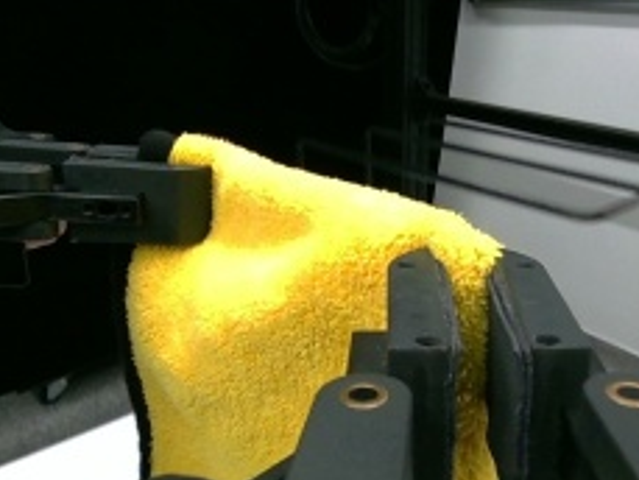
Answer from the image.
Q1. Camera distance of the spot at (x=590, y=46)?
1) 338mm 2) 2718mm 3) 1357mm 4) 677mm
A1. 3) 1357mm

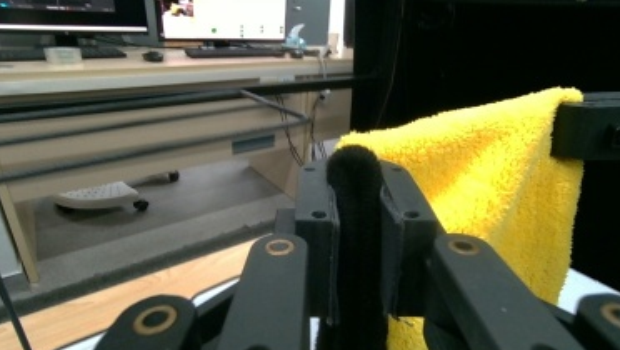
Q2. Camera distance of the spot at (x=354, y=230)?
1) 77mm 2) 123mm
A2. 1) 77mm

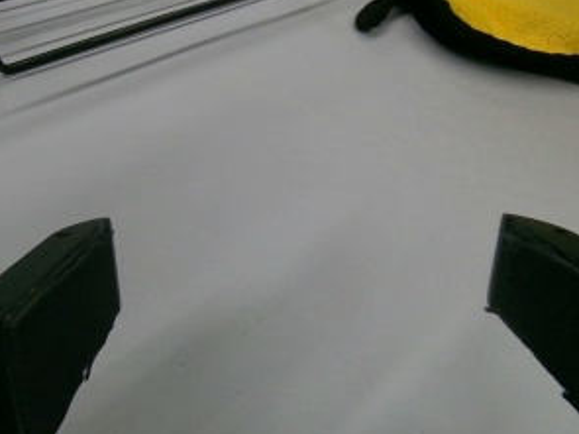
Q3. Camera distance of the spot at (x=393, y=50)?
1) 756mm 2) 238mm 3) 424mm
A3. 2) 238mm

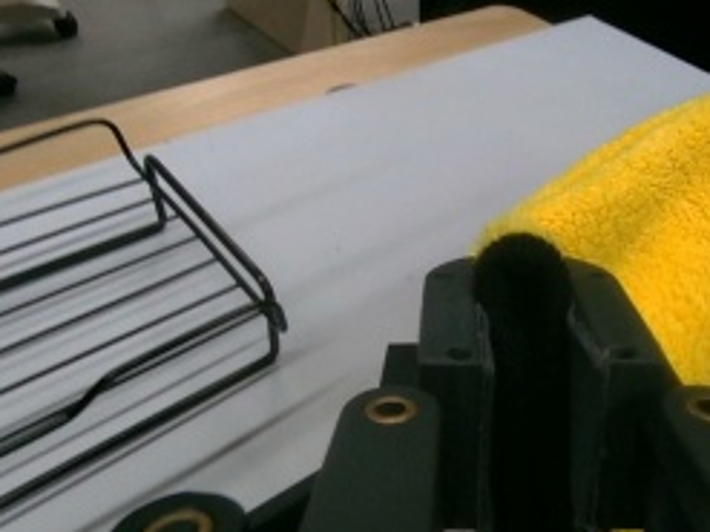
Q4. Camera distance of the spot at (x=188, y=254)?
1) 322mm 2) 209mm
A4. 1) 322mm

